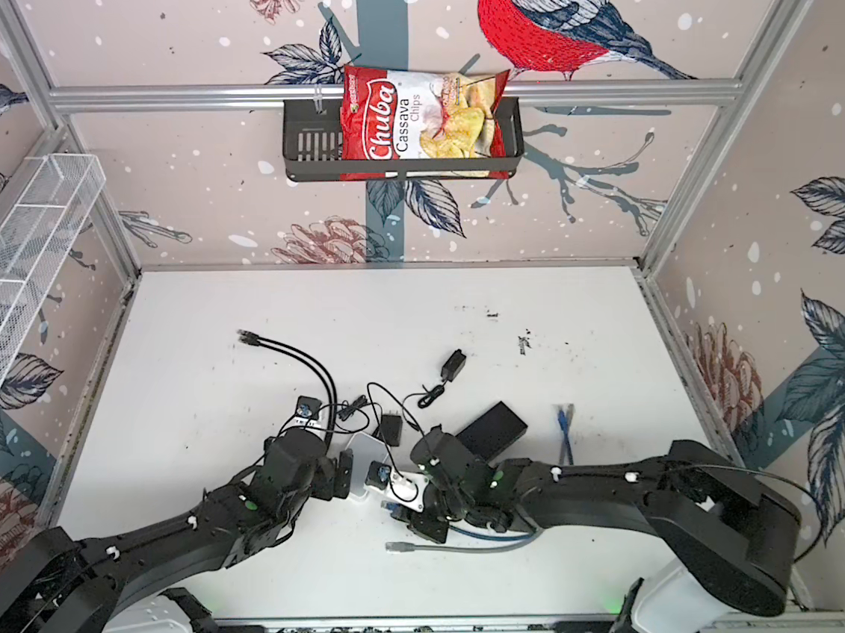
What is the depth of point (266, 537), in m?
0.638
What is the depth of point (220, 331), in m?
1.130
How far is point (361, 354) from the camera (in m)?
1.083
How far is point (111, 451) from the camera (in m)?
0.947
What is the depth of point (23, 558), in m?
0.448
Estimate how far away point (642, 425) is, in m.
0.989
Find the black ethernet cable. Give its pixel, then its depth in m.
(246, 337), 1.110 m
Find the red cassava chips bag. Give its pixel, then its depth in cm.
(387, 114), 90.5 cm
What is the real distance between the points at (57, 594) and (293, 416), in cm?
34.7
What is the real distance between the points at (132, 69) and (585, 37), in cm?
78.1
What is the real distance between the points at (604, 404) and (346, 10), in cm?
83.4
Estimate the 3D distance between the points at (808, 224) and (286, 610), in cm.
97.7
